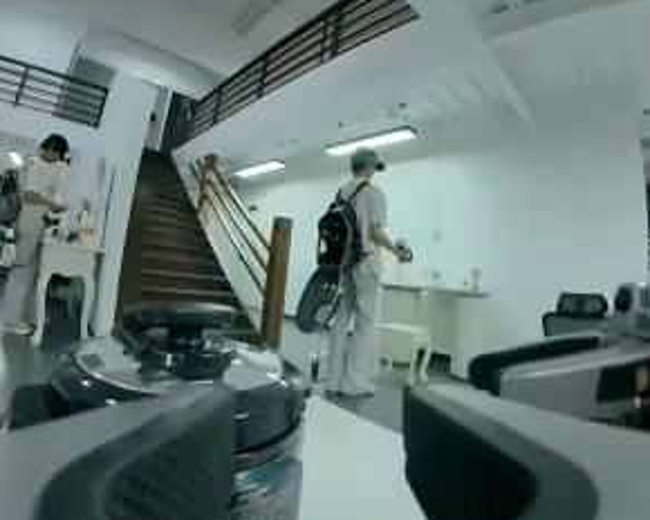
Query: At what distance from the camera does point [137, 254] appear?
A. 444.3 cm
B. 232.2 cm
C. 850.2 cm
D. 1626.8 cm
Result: B.
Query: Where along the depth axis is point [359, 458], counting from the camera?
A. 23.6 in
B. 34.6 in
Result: A.
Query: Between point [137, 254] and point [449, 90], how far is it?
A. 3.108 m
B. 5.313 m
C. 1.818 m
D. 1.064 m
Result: A.
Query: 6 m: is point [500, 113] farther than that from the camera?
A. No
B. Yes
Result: A.
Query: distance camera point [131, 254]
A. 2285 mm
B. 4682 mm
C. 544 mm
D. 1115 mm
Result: A.
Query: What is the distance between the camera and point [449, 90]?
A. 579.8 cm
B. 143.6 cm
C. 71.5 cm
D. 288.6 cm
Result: D.
